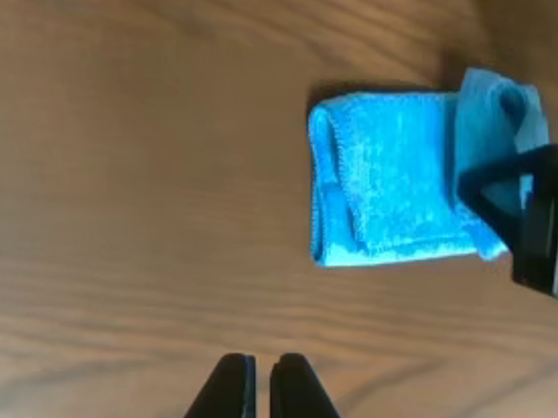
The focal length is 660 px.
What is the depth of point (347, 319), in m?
0.41
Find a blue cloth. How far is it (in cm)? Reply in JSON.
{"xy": [396, 143], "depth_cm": 39.3}
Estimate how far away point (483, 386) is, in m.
0.45
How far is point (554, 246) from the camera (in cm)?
29.1
